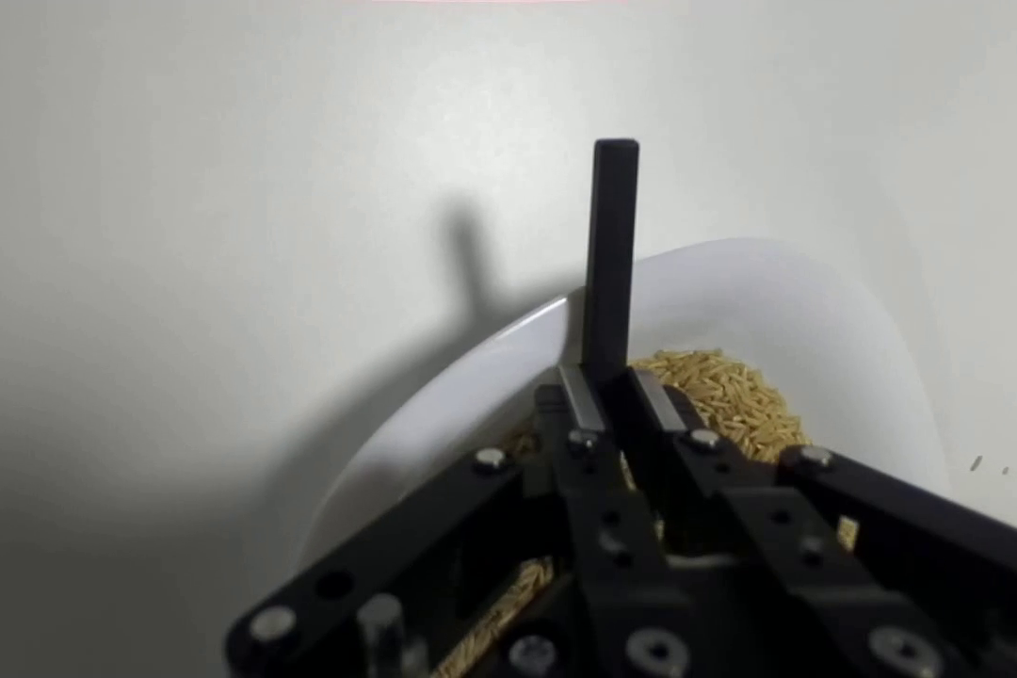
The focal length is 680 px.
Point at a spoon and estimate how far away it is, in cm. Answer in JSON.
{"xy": [614, 236], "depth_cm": 15.5}
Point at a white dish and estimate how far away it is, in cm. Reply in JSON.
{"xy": [869, 377], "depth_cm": 21.8}
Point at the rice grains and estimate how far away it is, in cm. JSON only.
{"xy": [737, 400], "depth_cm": 20.8}
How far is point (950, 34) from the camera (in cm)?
26.3
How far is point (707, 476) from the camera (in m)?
0.120
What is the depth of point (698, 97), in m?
0.225
